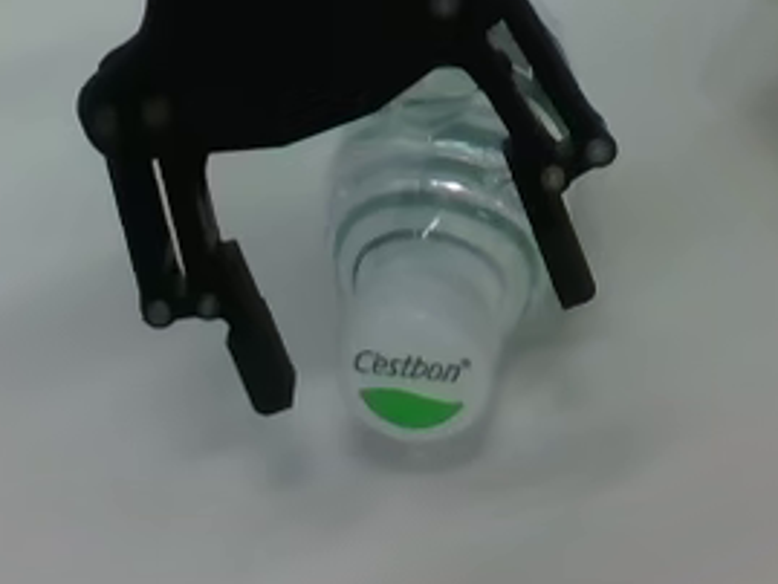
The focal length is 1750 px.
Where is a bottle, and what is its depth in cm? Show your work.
Position in the image: (441, 273)
Endpoints: (336, 266), (535, 249)
Span in the image = √((535 - 336)² + (266 - 249)²) = 200 px
Physical span ≈ 4.5 cm
Depth = focal length · physical span / span in the image = 1750 · 4.5 / 200 = 39.4 cm
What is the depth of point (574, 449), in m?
0.377
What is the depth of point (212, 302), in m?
0.366
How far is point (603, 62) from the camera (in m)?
0.580
